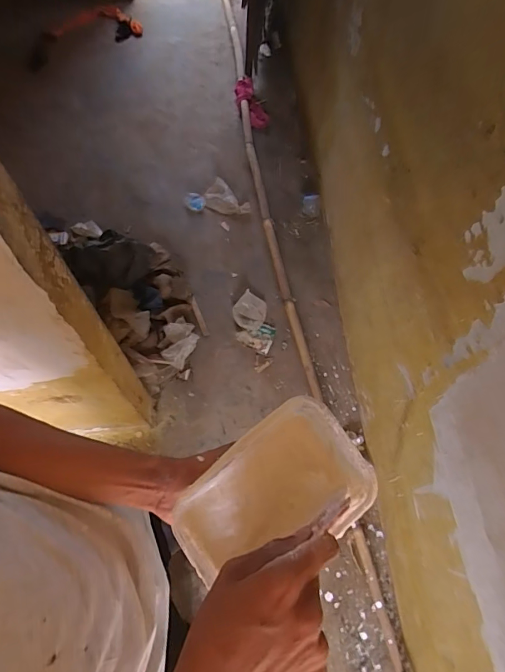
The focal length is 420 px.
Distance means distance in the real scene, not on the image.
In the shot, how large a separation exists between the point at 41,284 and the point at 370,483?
49.0 centimetres

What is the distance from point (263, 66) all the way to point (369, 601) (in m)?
2.31

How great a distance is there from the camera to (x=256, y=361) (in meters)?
1.53

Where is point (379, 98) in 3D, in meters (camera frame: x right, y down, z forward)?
(0.354, -0.665, 1.175)

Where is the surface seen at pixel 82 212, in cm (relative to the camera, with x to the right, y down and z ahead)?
(-67.7, -49.2, 166.9)

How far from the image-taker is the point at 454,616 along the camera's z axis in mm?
920

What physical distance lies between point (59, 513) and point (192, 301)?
1176 millimetres

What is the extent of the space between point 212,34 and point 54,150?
3.746ft

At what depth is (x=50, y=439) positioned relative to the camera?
401mm

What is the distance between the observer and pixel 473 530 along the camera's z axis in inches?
32.62

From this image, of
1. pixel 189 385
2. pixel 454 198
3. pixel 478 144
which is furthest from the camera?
pixel 189 385

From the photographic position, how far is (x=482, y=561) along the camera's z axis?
80.3 centimetres

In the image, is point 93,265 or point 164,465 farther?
point 93,265

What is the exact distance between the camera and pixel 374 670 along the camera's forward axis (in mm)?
1166

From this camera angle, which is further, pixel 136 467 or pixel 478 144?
pixel 478 144

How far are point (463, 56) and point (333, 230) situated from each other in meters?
0.74

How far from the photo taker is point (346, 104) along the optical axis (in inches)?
54.46

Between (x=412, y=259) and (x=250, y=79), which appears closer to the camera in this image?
(x=412, y=259)

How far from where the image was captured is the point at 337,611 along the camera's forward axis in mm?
1224

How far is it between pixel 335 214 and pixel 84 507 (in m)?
1.42

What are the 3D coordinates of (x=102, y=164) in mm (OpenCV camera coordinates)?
(-629, -720, 1762)

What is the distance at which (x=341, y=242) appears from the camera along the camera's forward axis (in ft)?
5.22

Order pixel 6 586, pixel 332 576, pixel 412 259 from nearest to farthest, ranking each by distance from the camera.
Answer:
pixel 6 586, pixel 412 259, pixel 332 576
